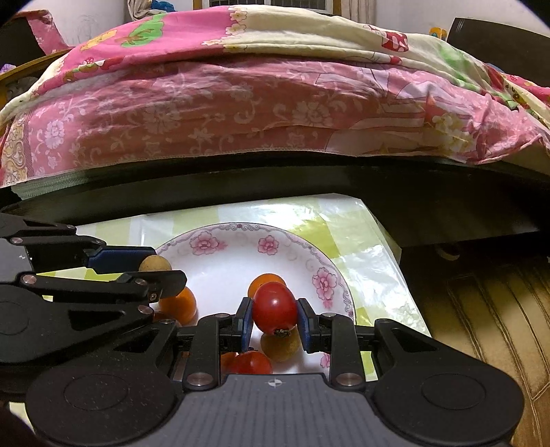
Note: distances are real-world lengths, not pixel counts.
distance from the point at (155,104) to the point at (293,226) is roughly 20.1 centimetres
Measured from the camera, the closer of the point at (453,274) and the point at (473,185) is the point at (473,185).
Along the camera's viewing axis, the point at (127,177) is 26.1 centimetres out.
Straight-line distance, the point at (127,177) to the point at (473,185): 50.3 centimetres.
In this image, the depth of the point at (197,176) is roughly 26.8 centimetres.
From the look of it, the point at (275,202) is 28.8 centimetres from the camera.
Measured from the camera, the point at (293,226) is 26.5 centimetres away.
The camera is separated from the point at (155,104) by 22.1 centimetres.
